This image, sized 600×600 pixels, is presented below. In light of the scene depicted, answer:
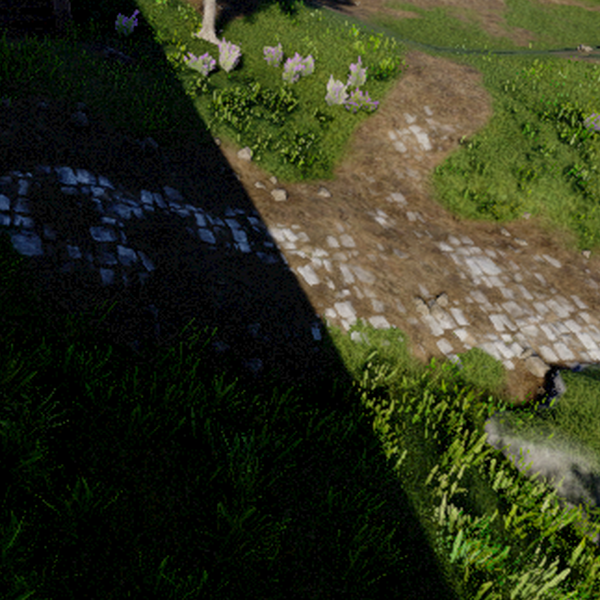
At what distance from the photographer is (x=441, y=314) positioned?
10.5m

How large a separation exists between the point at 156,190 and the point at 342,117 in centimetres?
622

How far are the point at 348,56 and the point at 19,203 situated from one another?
10.9 m

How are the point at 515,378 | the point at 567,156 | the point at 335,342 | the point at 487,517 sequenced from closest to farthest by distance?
the point at 487,517, the point at 335,342, the point at 515,378, the point at 567,156

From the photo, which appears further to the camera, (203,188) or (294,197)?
(294,197)

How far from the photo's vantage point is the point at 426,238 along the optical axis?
1204 centimetres

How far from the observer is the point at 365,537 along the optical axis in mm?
6750

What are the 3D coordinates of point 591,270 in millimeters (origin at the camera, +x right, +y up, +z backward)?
(5587, 692, -12954)

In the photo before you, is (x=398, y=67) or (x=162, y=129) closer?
(x=162, y=129)

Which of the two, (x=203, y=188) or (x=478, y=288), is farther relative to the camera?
(x=478, y=288)

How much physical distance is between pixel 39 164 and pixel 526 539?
8.16m

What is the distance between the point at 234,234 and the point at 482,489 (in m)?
5.08

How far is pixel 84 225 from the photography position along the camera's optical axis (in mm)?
7996

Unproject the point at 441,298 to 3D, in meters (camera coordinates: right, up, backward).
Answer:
(2.29, 0.10, -10.75)

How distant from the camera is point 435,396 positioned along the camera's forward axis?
9.36 metres

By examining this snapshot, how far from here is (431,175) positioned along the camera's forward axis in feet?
44.3

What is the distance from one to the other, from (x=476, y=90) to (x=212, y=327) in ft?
36.1

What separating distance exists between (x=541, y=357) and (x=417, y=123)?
636cm

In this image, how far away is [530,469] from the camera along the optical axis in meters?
9.09

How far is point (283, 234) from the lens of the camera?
1055 centimetres

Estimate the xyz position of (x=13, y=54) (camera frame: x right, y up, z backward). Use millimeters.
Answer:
(-4960, 4277, -9293)

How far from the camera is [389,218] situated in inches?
480

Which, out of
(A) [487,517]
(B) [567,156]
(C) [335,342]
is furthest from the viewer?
(B) [567,156]
